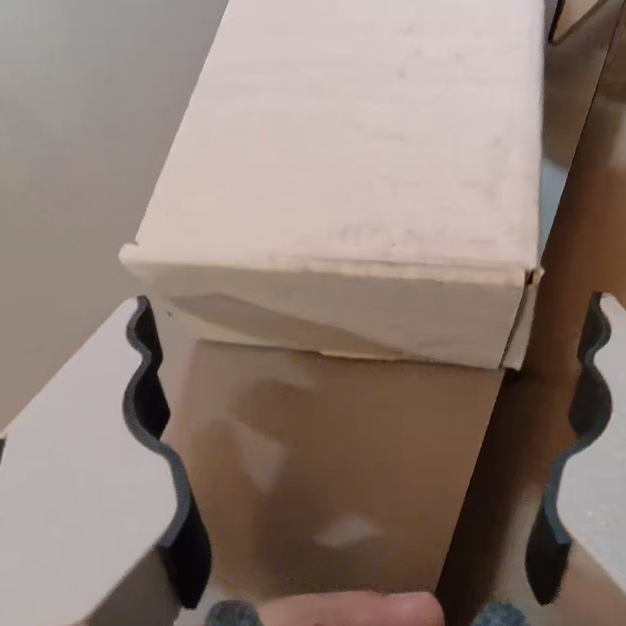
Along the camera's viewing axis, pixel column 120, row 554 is 7 centimeters out.
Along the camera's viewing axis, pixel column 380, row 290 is 13 centimeters out.
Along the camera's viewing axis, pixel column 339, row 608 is 12 centimeters out.
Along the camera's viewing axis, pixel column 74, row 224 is 23 centimeters out.
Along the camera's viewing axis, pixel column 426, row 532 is 14 centimeters out.
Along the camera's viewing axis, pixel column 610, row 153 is 20 centimeters out.
